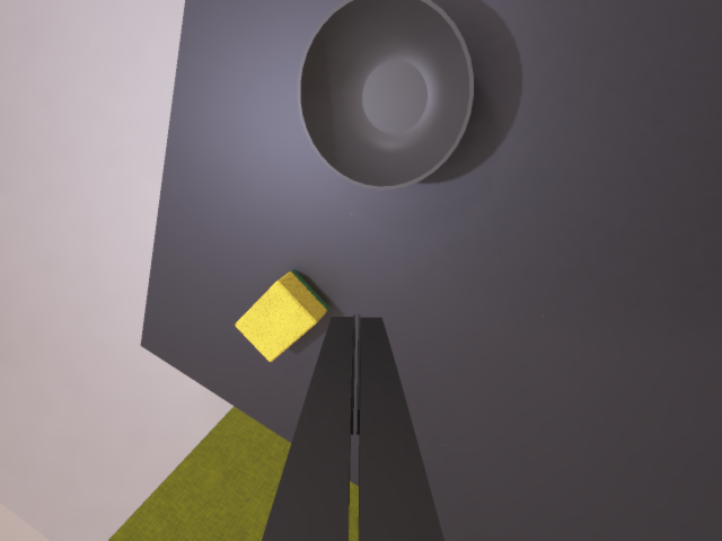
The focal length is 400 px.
- estimated depth of the sponge at 282,316: 18 inches
- real distance the surface at 668,466 to the bowl at 385,90: 18 inches
- camera range to the bowl at 385,90: 14 inches
